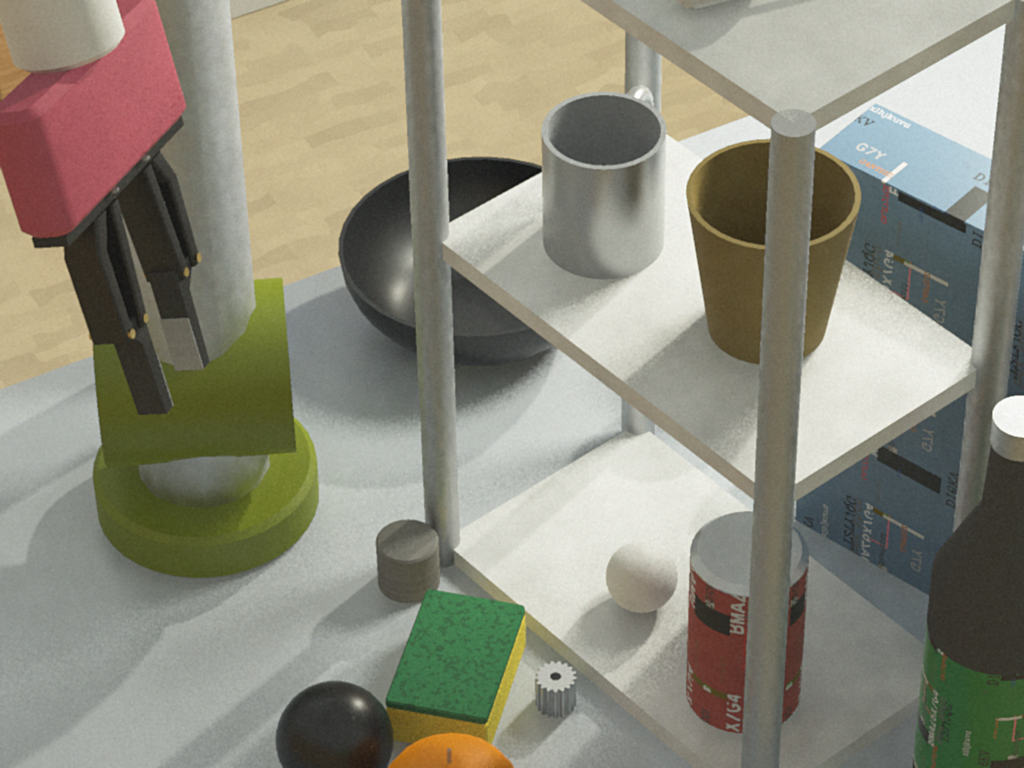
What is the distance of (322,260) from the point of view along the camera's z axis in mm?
3546

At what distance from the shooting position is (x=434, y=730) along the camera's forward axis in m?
1.94

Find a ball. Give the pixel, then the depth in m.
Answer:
(641, 576), 1.981 m

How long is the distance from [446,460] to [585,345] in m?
0.20

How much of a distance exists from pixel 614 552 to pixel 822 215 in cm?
32.2

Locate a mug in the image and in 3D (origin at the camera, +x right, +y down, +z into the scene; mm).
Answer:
(604, 183), at (50, -107, 1816)

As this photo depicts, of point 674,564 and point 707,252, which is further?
point 674,564

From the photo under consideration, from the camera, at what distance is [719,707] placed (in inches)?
75.68

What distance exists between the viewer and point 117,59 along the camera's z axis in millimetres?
1578

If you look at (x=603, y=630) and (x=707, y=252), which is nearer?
(x=707, y=252)

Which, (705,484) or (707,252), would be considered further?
(705,484)

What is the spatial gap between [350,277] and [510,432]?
0.469 feet

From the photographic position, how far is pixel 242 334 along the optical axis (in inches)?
78.06

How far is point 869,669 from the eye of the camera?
1974 millimetres

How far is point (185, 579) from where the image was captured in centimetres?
205.4

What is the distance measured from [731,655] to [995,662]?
17.3 cm

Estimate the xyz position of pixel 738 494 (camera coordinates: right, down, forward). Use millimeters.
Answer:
(140, 68, 2101)

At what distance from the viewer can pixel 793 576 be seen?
1863 millimetres

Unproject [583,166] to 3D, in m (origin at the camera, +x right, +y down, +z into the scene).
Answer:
(0.038, -0.116, 1.811)
